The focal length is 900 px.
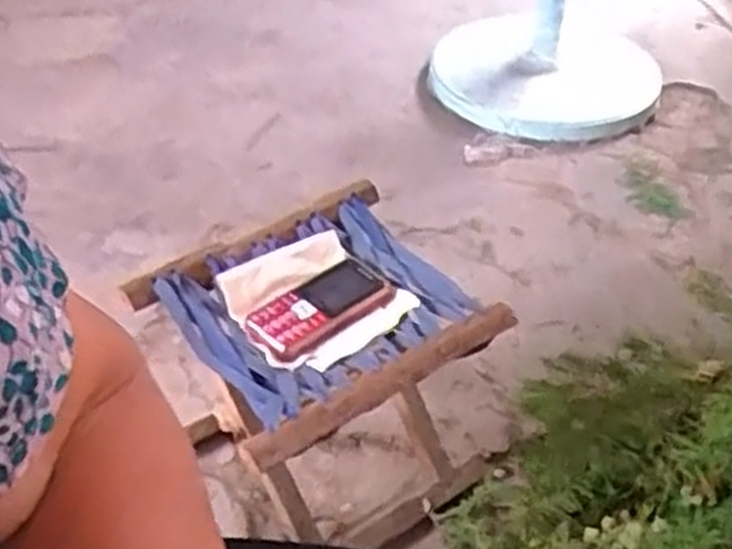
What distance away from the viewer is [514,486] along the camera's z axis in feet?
2.940

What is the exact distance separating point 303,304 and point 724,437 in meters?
0.435

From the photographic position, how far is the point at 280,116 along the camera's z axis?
1399 millimetres

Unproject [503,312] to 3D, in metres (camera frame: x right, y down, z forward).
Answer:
(0.118, 0.033, 0.766)

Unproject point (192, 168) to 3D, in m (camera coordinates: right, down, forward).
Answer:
(-0.243, -0.149, 1.297)

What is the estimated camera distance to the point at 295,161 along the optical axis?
1.352 m

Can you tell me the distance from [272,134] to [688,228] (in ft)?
2.055

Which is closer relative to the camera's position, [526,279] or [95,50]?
[526,279]

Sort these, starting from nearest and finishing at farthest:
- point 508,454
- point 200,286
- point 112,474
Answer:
point 112,474 < point 200,286 < point 508,454

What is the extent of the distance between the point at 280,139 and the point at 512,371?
1.857ft

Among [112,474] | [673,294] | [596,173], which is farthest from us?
[596,173]

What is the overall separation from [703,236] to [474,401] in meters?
0.466

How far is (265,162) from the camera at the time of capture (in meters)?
1.341

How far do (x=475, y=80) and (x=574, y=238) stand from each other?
0.330 metres

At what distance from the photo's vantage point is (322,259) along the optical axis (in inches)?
31.56

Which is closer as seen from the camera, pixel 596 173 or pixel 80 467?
pixel 80 467

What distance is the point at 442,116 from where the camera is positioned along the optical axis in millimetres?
1402

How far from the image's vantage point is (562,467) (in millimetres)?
877

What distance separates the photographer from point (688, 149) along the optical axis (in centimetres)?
134.5

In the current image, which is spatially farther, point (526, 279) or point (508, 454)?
point (526, 279)

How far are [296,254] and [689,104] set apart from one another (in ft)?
2.899

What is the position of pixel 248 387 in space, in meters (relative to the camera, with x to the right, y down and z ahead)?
(-0.090, 0.087, 0.700)

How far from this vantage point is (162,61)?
5.012ft
